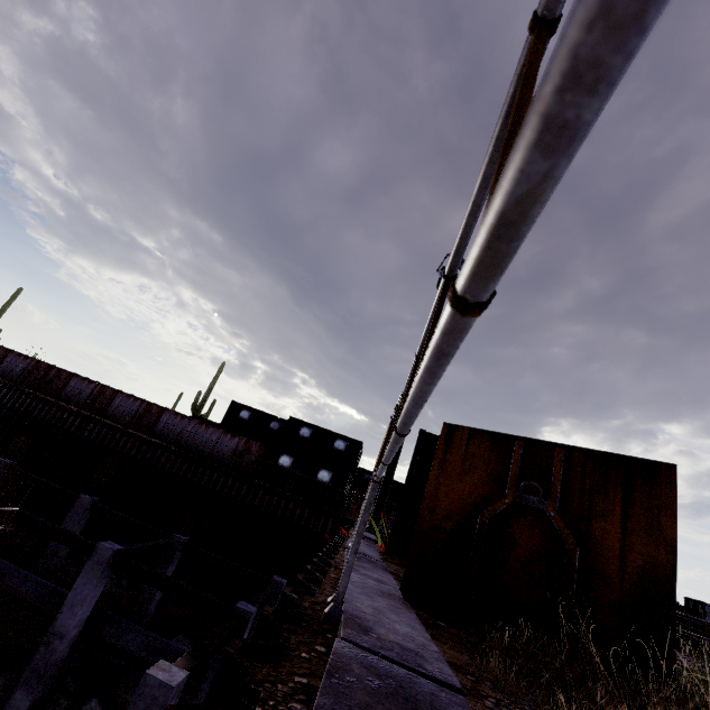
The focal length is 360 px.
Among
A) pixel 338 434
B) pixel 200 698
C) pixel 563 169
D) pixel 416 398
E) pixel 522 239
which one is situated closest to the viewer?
pixel 563 169

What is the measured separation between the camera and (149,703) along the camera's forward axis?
618 centimetres

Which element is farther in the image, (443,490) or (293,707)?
(443,490)

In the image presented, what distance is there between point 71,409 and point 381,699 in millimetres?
29121

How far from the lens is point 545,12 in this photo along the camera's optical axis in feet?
1.69

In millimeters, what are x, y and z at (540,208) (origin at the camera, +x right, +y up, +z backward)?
(118, 94, -229)

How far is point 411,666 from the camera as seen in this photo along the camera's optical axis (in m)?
1.68

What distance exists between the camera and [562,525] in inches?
111

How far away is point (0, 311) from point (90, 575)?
4314 centimetres

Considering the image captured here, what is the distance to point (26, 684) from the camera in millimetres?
10224

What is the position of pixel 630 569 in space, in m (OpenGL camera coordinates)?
(1.97, -1.53, -2.57)

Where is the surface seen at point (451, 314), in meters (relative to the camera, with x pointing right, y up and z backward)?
(0.10, 0.04, -0.37)

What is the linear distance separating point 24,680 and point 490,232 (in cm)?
1679

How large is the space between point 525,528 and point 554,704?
112 cm

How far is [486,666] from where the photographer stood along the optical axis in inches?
86.2

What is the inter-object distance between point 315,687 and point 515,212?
5.76ft

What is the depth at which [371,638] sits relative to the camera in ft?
6.08

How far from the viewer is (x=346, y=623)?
1943 mm

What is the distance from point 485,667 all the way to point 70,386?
108 feet

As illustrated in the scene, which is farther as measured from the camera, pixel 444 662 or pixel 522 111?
pixel 444 662

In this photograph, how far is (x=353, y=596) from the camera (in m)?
2.61

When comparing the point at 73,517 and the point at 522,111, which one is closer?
the point at 522,111

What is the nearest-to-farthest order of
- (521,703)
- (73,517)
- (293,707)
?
(293,707) < (521,703) < (73,517)
